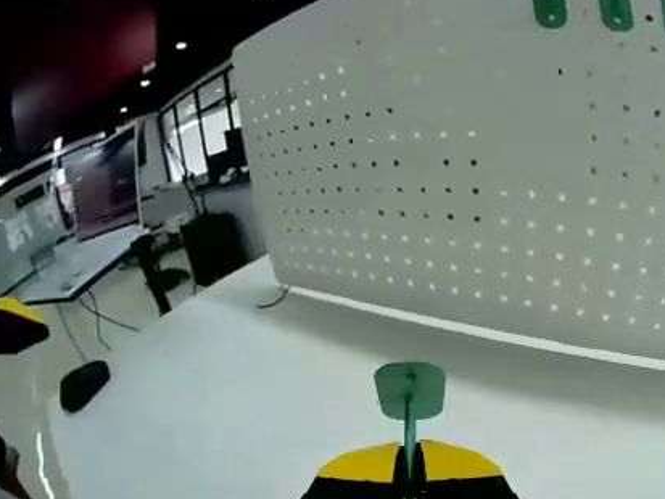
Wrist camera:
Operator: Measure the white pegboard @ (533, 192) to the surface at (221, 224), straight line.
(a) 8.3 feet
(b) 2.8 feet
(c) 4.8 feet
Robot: a
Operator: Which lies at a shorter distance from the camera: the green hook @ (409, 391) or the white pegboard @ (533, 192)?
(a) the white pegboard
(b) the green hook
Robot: b
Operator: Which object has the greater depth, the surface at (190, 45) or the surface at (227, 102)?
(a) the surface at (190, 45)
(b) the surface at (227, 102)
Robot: b
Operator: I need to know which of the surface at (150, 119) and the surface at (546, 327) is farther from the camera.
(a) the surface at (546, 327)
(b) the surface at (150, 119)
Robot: b
